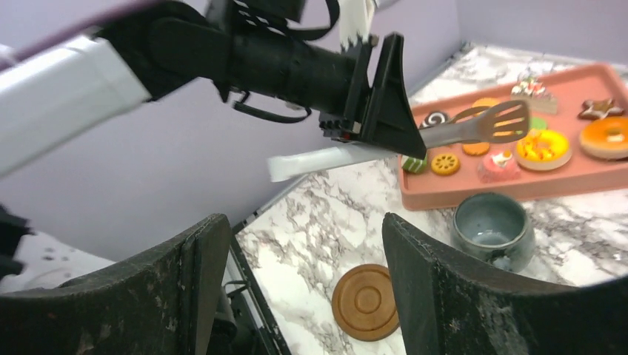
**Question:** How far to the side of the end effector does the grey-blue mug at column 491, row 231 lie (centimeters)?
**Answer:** right 22.8 cm

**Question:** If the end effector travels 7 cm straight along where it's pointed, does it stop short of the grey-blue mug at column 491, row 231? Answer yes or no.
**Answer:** yes

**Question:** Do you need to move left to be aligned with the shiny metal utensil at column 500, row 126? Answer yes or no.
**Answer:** no

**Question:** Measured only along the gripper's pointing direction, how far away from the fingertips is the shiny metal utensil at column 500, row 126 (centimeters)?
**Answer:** 16.8 cm

